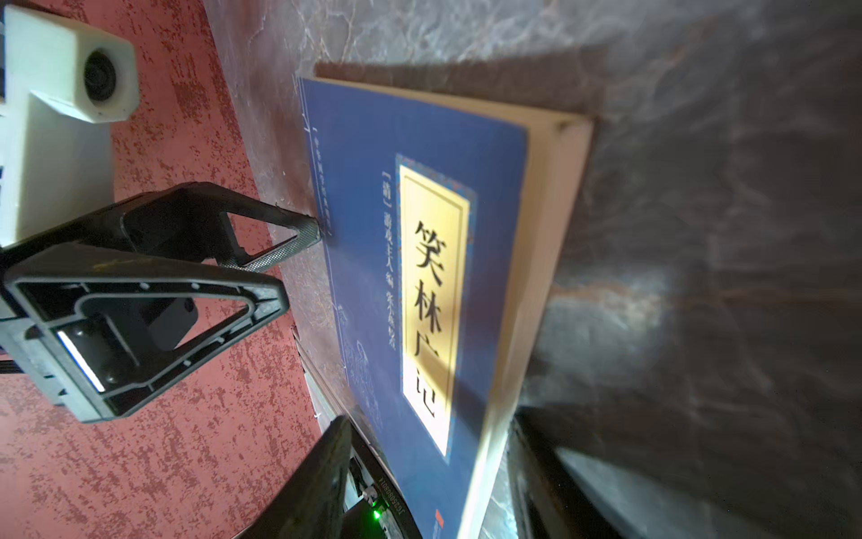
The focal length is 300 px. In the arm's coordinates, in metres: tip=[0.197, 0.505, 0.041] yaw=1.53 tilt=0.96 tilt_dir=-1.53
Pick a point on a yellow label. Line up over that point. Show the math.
Yellow label: at (435, 210)
Spot straight below the gripper: (445, 418)
Gap right in the image: about -0.010 m
Gap up in the image: about 0.064 m
Image right, in the arm's axes = (cos(yaw), sin(yaw)) = (cos(1.53), sin(1.53)) = (0.041, 0.999)
Image up, in the arm's axes = (-sin(yaw), cos(yaw)) = (-0.999, 0.041)
Move = gap right * image right + gap up * image up = -0.010 * (0.041, 0.999) + 0.064 * (-0.999, 0.041) = (-0.064, -0.007) m
Goal = tip + move = (0.197, 0.505) + (-0.064, -0.007) = (0.133, 0.498) m
Distance to move = sqrt((-0.064)^2 + (-0.007)^2) = 0.064 m
Lined up before the move (within 0.02 m)? 0.064 >= 0.02, so no
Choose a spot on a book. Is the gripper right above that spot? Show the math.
Book: at (447, 180)
Spot straight below the gripper: (445, 418)
Gap right in the image: about -0.006 m
Gap up in the image: about 0.071 m
Image right, in the arm's axes = (cos(yaw), sin(yaw)) = (cos(1.53), sin(1.53)) = (0.041, 0.999)
Image up, in the arm's axes = (-sin(yaw), cos(yaw)) = (-0.999, 0.041)
Move = gap right * image right + gap up * image up = -0.006 * (0.041, 0.999) + 0.071 * (-0.999, 0.041) = (-0.071, -0.003) m
Goal = tip + move = (0.197, 0.505) + (-0.071, -0.003) = (0.126, 0.502) m
Distance to move = sqrt((-0.071)^2 + (-0.003)^2) = 0.071 m
Lined up (within 0.02 m)? 0.071 >= 0.02, so no
